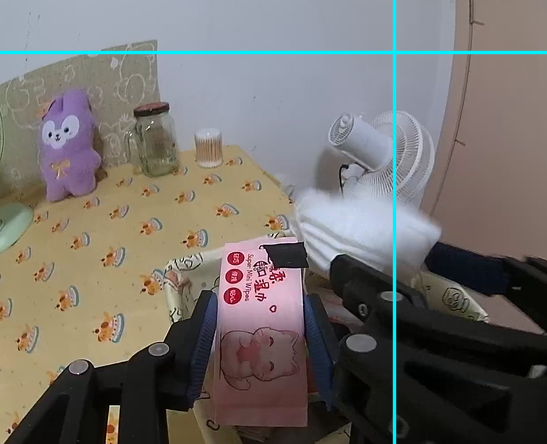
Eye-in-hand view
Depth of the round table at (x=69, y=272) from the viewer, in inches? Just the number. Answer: 11.4
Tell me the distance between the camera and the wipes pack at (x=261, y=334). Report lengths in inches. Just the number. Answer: 4.3
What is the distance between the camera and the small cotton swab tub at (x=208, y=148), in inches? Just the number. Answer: 20.8
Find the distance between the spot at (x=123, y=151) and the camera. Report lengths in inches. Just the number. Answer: 21.8
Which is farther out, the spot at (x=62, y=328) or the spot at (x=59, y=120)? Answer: spot at (x=59, y=120)
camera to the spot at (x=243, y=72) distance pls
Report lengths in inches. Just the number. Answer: 22.9
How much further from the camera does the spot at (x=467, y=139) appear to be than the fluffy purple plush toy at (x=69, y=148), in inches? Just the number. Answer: 17.4
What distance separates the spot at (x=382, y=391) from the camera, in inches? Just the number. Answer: 1.8
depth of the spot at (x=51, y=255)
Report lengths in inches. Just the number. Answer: 12.2
